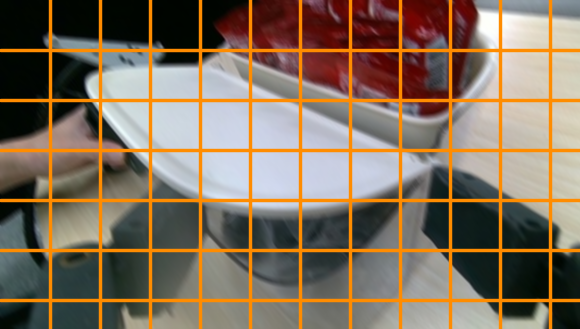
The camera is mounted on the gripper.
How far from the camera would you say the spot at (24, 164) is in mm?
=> about 289 mm
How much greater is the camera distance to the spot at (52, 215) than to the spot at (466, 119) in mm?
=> about 216 mm
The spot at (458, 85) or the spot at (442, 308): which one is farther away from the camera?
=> the spot at (442, 308)
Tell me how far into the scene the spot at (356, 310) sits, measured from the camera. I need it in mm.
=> about 160 mm
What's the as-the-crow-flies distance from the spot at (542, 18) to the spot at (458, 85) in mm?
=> about 348 mm
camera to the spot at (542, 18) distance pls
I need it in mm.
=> about 364 mm
